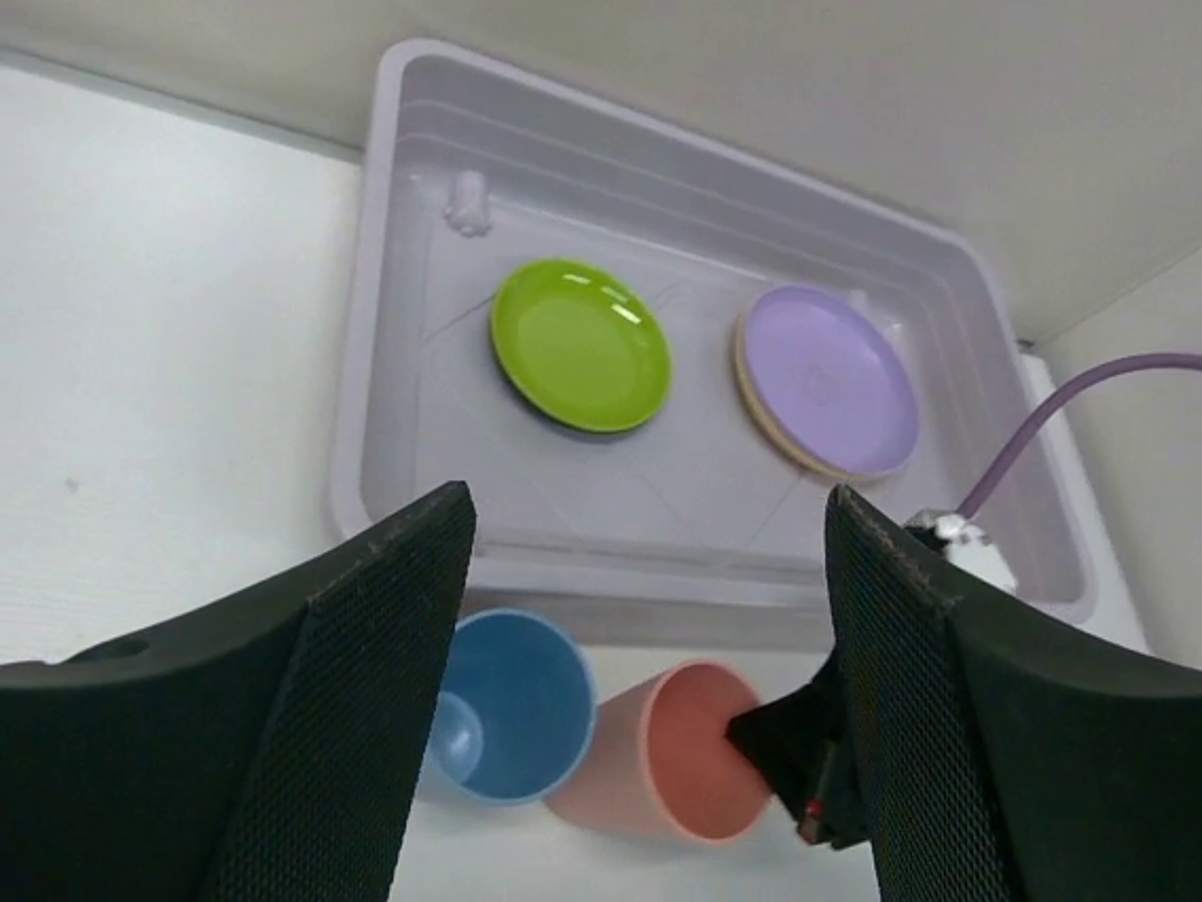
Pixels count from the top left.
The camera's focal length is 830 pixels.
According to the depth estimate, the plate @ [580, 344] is 65 centimetres from the camera.
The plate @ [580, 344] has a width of 15 centimetres.
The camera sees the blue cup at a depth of 45 centimetres.
